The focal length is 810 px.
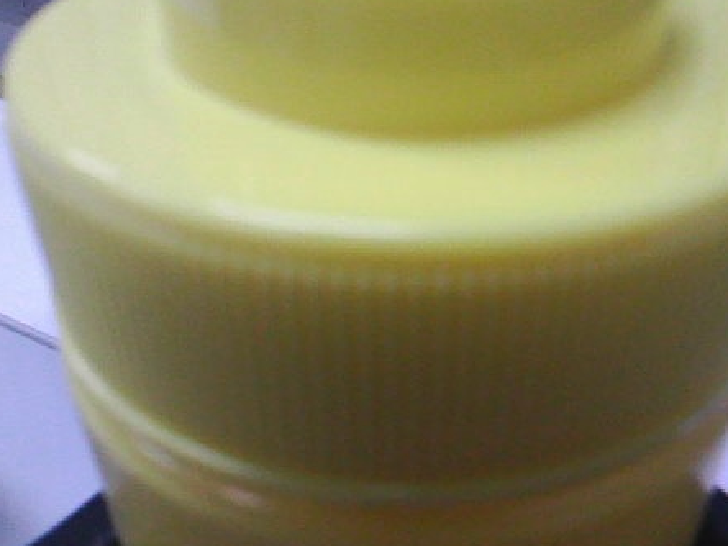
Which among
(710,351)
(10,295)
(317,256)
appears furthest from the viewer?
(10,295)

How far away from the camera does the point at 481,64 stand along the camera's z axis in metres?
0.054

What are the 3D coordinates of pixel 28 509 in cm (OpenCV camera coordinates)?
(-8.5, 6.0, 21.1)

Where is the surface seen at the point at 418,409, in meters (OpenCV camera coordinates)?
(0.003, 0.008, 0.049)

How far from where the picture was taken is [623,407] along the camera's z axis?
56 mm

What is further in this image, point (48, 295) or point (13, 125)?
point (48, 295)

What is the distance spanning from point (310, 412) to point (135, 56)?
1.37 inches

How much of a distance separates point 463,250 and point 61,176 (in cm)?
2.7

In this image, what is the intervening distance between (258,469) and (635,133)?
3.7 centimetres

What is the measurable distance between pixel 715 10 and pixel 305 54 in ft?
0.151

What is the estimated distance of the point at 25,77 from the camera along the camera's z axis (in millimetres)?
66

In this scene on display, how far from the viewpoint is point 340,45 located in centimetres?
5.3

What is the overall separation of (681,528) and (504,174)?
0.039 m

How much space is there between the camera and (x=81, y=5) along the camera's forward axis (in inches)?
3.13

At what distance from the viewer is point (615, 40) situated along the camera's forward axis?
0.200 ft

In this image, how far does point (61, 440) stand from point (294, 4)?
8.06 inches

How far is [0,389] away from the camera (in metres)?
0.244

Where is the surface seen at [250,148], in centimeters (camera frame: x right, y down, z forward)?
(-0.7, -0.8, 5.3)

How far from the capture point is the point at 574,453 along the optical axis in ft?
0.183

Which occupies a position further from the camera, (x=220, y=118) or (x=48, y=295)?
(x=48, y=295)

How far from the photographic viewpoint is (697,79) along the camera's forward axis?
7.1 centimetres

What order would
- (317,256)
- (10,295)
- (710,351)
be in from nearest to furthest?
(317,256), (710,351), (10,295)

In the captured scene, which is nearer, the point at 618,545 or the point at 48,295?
the point at 618,545
